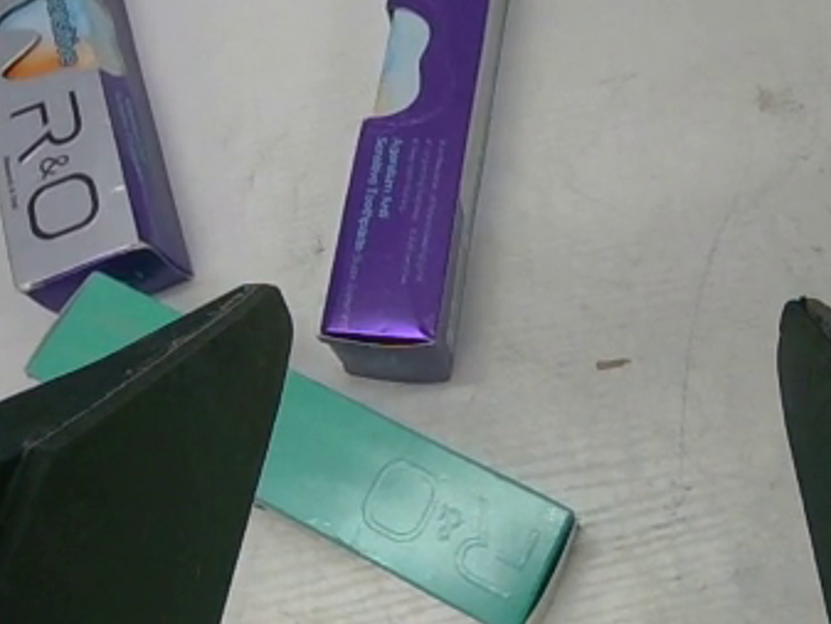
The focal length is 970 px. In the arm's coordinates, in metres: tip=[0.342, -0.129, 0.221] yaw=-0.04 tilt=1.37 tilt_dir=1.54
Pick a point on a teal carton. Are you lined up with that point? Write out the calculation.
Teal carton: at (464, 533)
Where the gripper would land if it went straight down: (576, 509)
Gap right in the picture ≈ -0.033 m
Gap up in the picture ≈ -0.007 m
Picture right, in the arm's axes = (cos(yaw), sin(yaw)) = (cos(-0.04), sin(-0.04)) = (0.999, -0.040)
Picture up, in the arm's axes = (-sin(yaw), cos(yaw)) = (0.040, 0.999)
Move = gap right × picture right + gap up × picture up = -0.033 × (0.999, -0.040) + (-0.007) × (0.040, 0.999) = (-0.033, -0.006) m
Target = tip + move = (0.342, -0.129) + (-0.033, -0.006) = (0.309, -0.135) m
Distance to move = √((-0.033)² + (-0.006)²) = 0.034 m
Lined up (within 0.02 m)? 0.034 ≥ 0.02, so no
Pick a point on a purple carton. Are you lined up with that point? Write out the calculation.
Purple carton: at (395, 294)
Where the gripper would land if it went straight down: (576, 509)
Gap right in the picture ≈ -0.060 m
Gap up in the picture ≈ 0.069 m
Picture right, in the arm's axes = (cos(yaw), sin(yaw)) = (cos(-0.04), sin(-0.04)) = (0.999, -0.040)
Picture up, in the arm's axes = (-sin(yaw), cos(yaw)) = (0.040, 0.999)
Move = gap right × picture right + gap up × picture up = -0.060 × (0.999, -0.040) + 0.069 × (0.040, 0.999) = (-0.057, 0.071) m
Target = tip + move = (0.342, -0.129) + (-0.057, 0.071) = (0.285, -0.058) m
Distance to move = √((-0.057)² + 0.071²) = 0.091 m
Lined up (within 0.02 m)? 0.091 ≥ 0.02, so no
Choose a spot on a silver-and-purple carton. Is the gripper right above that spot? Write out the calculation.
Silver-and-purple carton: at (70, 131)
Where the gripper would land if it went straight down: (576, 509)
Gap right in the picture ≈ -0.193 m
Gap up in the picture ≈ 0.137 m
Picture right, in the arm's axes = (cos(yaw), sin(yaw)) = (cos(-0.04), sin(-0.04)) = (0.999, -0.040)
Picture up, in the arm's axes = (-sin(yaw), cos(yaw)) = (0.040, 0.999)
Move = gap right × picture right + gap up × picture up = -0.193 × (0.999, -0.040) + 0.137 × (0.040, 0.999) = (-0.187, 0.145) m
Target = tip + move = (0.342, -0.129) + (-0.187, 0.145) = (0.155, 0.016) m
Distance to move = √((-0.187)² + 0.145²) = 0.237 m
Lined up (within 0.02 m)? 0.237 ≥ 0.02, so no
